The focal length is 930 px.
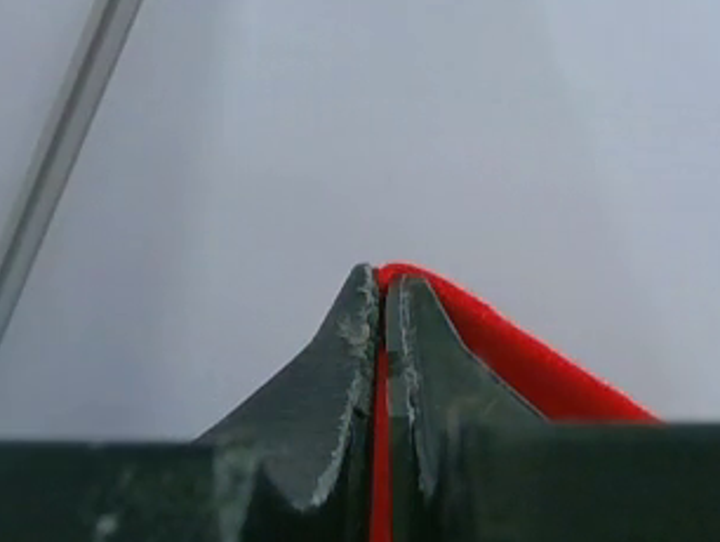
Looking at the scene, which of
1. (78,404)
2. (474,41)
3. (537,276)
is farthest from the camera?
(78,404)

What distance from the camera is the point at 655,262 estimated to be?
800 mm

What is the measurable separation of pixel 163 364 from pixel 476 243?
12.57 inches

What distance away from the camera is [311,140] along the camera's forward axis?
806mm

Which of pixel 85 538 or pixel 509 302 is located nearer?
pixel 85 538

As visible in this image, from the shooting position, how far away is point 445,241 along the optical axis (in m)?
0.820

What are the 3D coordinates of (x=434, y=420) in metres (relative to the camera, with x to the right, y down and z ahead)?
(0.007, 0.014, 0.087)

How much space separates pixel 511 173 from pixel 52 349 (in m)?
0.468

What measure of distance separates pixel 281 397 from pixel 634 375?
0.789 metres

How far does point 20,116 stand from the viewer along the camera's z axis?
2.445 ft

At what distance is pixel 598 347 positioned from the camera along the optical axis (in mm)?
833

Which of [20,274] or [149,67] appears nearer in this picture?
[149,67]

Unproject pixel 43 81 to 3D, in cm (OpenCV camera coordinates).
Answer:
(-25.8, -15.5, 75.5)

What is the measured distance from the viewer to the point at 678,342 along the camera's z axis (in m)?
0.821

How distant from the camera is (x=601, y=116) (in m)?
0.766

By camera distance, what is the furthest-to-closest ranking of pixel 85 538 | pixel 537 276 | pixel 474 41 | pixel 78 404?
1. pixel 78 404
2. pixel 537 276
3. pixel 474 41
4. pixel 85 538

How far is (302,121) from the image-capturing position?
802mm

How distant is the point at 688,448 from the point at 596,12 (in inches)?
29.90

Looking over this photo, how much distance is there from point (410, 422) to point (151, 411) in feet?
2.824

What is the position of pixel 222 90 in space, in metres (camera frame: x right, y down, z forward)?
(-0.120, -0.157, 0.803)

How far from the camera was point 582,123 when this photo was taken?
2.524 feet

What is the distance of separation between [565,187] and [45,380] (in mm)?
529

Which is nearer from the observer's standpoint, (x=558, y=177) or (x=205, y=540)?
(x=205, y=540)
